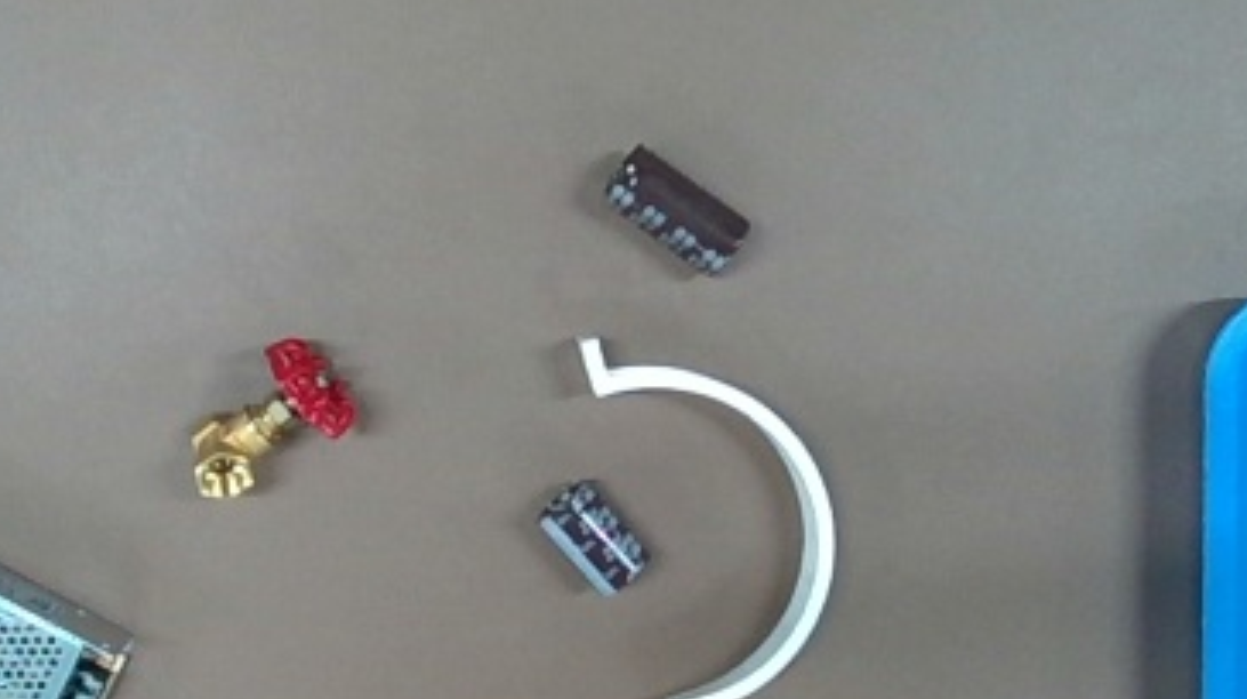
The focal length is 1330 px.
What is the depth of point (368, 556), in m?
0.63
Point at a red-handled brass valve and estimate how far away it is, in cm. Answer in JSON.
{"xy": [310, 395], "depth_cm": 57.2}
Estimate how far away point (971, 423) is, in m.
0.61
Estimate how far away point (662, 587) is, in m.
0.63
